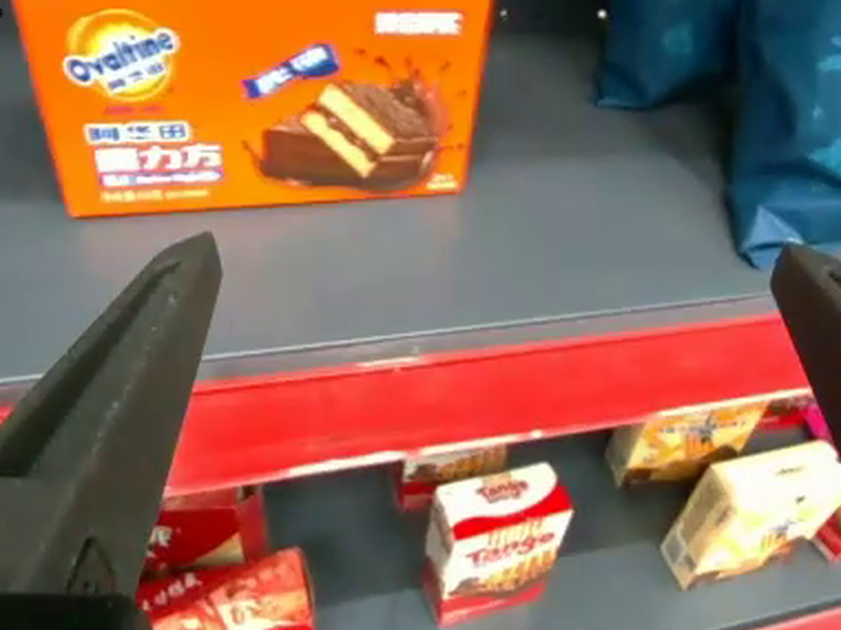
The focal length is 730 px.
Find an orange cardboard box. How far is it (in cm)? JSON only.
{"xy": [253, 74], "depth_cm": 29.0}
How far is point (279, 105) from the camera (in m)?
0.30
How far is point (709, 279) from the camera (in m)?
0.32
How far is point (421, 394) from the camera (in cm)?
27.8
